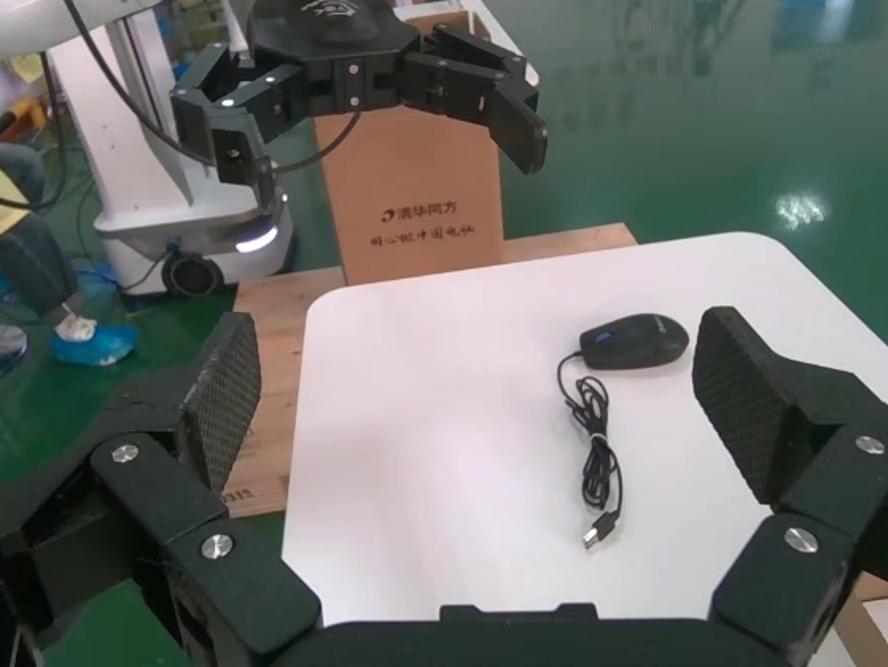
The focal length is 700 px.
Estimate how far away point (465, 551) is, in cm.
52.6
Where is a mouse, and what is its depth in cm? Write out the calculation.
Pixel: (634, 341)
Endpoints: (630, 316), (635, 368)
Span in pixels = √((635 - 630)² + (368 - 316)²) = 52 px
Physical span ≈ 5.2 cm
Depth = focal length · physical span / span in pixels = 700 · 5.2 / 52 = 70.0 cm
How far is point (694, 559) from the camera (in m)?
0.514
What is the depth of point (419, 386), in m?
0.681
